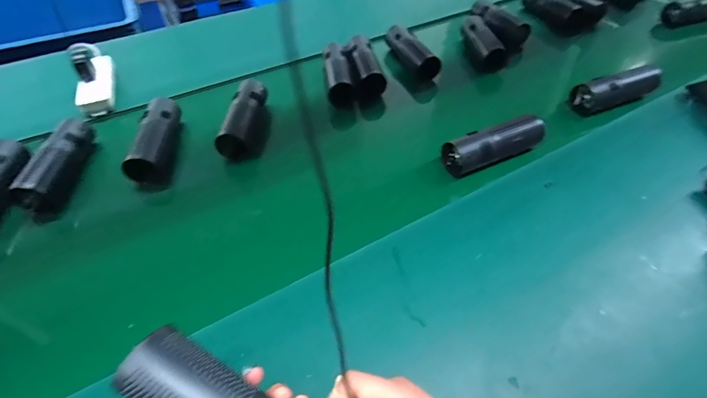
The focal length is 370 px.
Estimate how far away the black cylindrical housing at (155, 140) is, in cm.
63.4
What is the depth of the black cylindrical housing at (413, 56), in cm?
83.6
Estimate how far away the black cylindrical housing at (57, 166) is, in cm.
59.8
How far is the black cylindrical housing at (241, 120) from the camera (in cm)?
66.5
